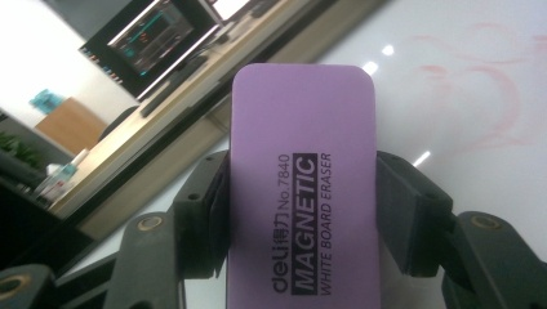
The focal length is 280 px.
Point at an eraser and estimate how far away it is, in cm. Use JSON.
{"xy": [302, 254], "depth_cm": 9.1}
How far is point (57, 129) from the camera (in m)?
4.835
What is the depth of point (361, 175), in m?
0.092
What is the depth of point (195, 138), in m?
1.318
